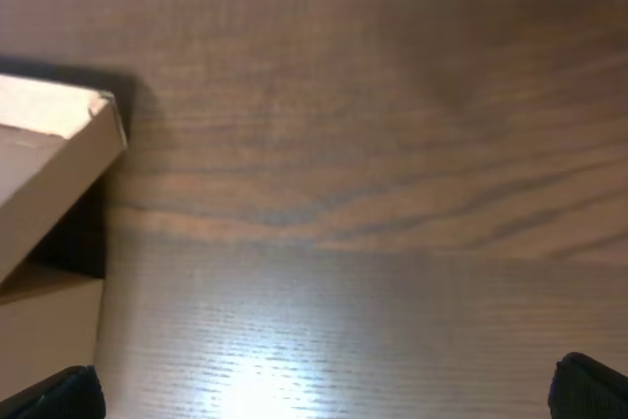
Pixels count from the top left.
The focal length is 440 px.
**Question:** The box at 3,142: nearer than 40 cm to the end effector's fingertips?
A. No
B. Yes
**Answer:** B

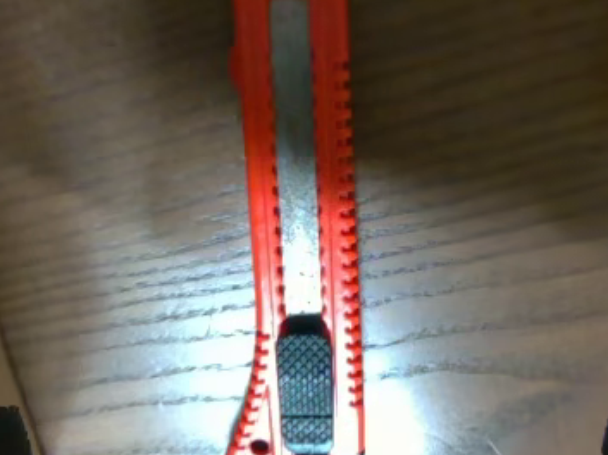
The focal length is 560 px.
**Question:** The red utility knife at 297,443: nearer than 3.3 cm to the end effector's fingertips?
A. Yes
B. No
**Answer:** B

